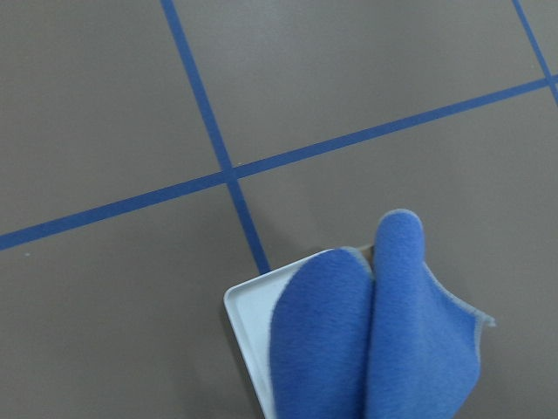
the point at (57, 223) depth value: 29.6 cm.
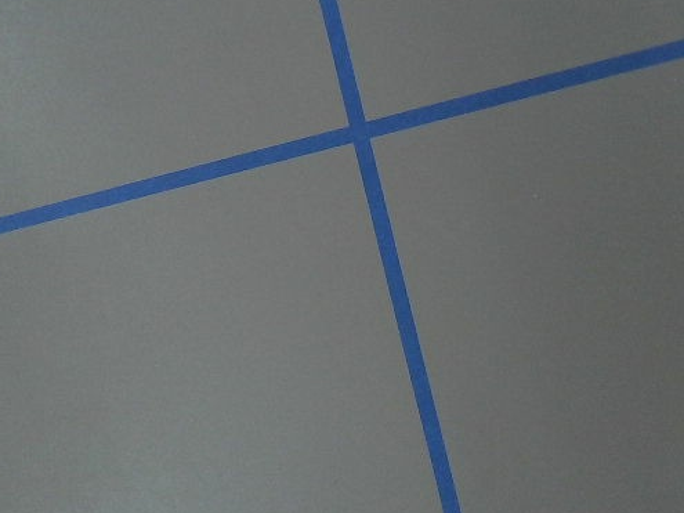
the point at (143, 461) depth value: 39.2 cm.
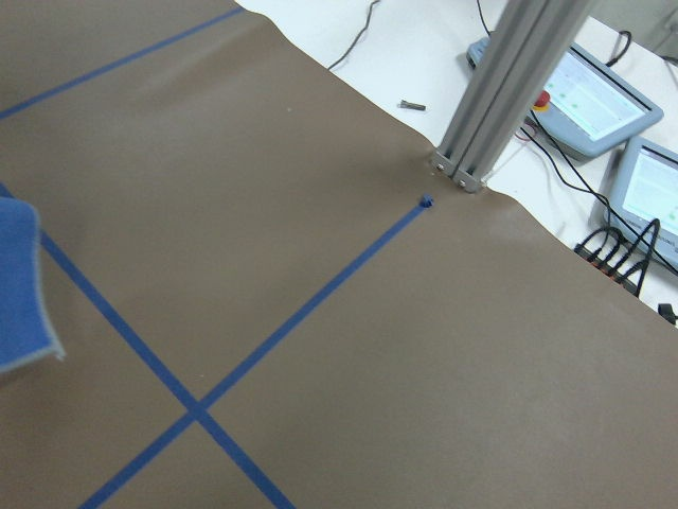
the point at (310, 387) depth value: 43.1 cm.
